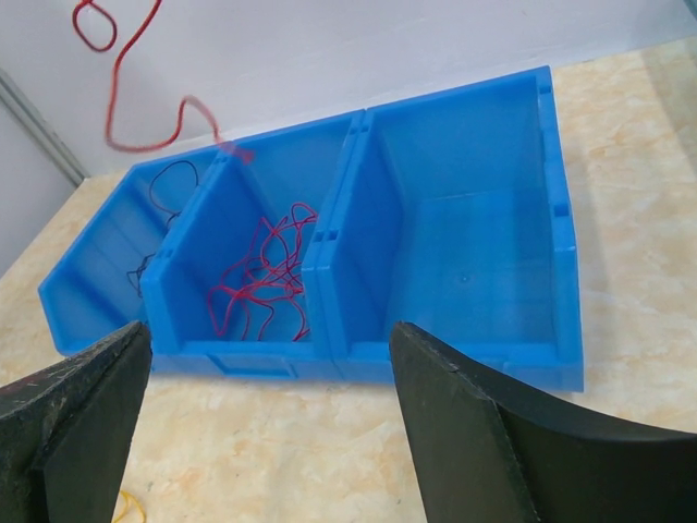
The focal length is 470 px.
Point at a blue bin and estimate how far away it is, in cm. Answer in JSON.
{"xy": [445, 256], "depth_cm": 42.5}
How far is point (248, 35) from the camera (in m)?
0.68
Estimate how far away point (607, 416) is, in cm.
7.5
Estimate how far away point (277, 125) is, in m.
0.78
